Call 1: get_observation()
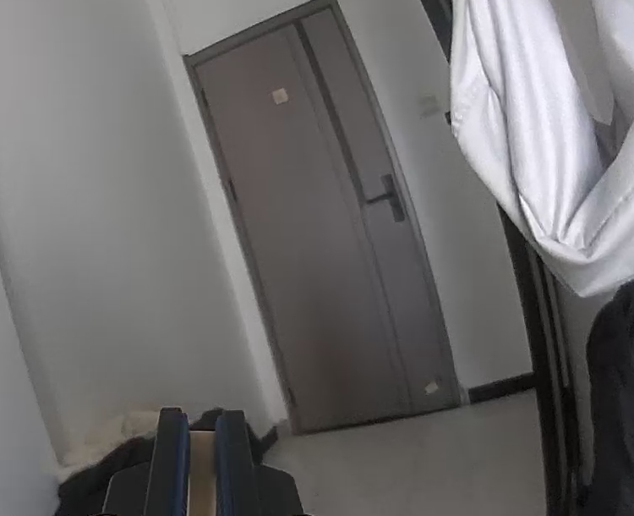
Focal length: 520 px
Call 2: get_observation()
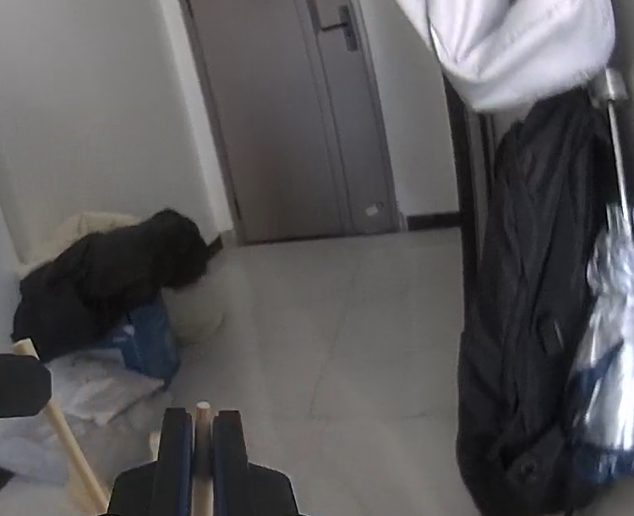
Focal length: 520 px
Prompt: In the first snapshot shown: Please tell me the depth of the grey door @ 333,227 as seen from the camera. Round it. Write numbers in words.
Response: two hundred forty centimetres

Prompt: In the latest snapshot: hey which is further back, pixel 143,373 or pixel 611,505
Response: pixel 143,373

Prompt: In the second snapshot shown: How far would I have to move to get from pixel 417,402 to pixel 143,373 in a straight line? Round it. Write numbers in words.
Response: seventy-four centimetres

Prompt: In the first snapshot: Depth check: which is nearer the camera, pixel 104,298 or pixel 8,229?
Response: pixel 8,229

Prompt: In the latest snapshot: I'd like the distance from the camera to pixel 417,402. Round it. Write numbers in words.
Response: one hundred twenty-seven centimetres

